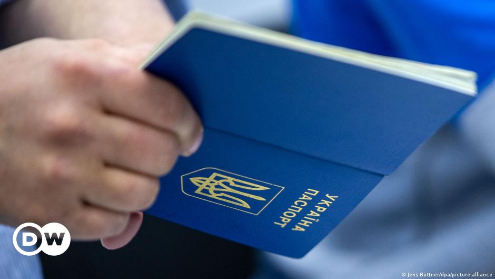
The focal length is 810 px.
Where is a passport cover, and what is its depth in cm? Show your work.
Location: (287, 134)
Edges: (176, 163), (471, 97)
Size in the image = √((471 − 176)² + (163 − 97)²) = 302 px
Real size ≈ 13.0 cm
Distance = focal length × real size / size in the image = 810 × 13.0 / 302 = 34.9 cm
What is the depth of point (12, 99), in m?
0.337
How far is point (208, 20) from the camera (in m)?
0.298
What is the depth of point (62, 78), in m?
0.330
